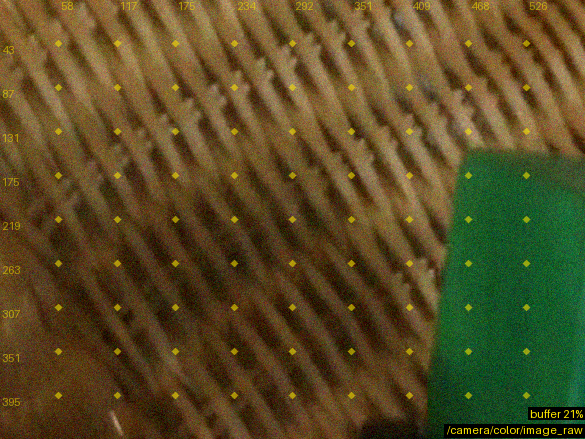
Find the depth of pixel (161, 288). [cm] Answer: ~17.7 cm
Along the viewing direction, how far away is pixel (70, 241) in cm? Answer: ~17.5 cm
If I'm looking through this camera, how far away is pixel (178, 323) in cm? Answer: ~17.7 cm
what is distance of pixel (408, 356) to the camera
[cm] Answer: ~18.5 cm
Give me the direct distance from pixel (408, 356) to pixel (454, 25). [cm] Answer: ~6.5 cm
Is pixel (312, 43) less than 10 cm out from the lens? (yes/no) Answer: No
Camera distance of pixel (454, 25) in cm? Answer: ~19.8 cm
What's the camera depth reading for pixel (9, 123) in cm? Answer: ~17.8 cm
